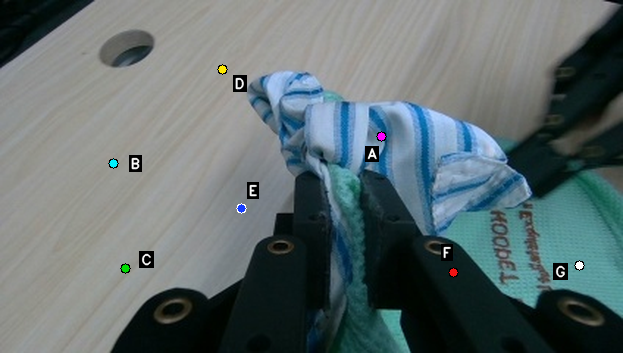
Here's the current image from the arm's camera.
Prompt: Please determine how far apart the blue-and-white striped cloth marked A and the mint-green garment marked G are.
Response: 15.5 centimetres

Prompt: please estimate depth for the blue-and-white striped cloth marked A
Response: 10.7 centimetres

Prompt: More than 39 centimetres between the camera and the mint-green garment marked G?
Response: no

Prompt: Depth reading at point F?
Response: 6.2 centimetres

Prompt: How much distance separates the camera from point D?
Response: 26.9 centimetres

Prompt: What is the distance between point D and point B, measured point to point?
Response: 11.3 centimetres

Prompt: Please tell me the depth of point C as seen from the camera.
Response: 19.2 centimetres

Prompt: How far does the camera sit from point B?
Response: 22.9 centimetres

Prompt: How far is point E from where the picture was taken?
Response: 20.8 centimetres

